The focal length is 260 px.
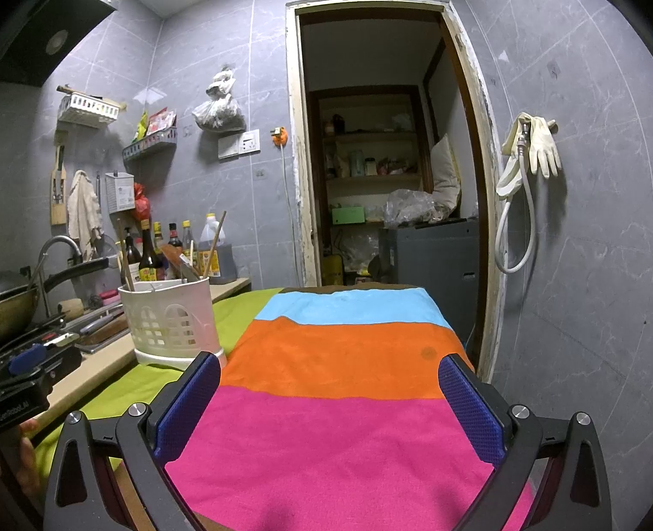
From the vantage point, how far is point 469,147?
1.21m

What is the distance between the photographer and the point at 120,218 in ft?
2.72

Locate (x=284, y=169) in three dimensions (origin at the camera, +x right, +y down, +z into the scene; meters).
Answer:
(-0.148, -0.337, 0.874)

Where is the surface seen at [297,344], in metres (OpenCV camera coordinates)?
(-0.044, 0.120, 0.387)

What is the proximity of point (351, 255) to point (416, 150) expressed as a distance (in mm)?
1055

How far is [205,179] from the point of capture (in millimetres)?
906

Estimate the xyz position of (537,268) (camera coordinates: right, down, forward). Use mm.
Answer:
(744, -1, 710)

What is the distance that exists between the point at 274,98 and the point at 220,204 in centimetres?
45.4

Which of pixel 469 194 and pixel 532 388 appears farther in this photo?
pixel 469 194

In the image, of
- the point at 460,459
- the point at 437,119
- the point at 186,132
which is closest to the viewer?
the point at 460,459

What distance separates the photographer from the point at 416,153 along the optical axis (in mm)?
1980

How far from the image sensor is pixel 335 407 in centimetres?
24.0

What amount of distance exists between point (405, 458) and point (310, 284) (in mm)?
798

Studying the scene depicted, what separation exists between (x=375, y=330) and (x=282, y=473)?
28.1 centimetres

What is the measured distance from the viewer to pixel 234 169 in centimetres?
88.7

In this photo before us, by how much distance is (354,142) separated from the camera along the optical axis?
2.05 meters

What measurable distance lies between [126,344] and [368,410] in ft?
1.51

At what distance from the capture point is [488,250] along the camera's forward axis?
0.89 m

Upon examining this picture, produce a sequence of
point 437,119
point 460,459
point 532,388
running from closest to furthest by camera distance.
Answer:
1. point 460,459
2. point 532,388
3. point 437,119

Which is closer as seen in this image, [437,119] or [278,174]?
[278,174]

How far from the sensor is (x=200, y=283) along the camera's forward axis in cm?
31.6

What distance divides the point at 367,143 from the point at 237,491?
2.28m

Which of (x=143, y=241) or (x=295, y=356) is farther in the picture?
(x=143, y=241)
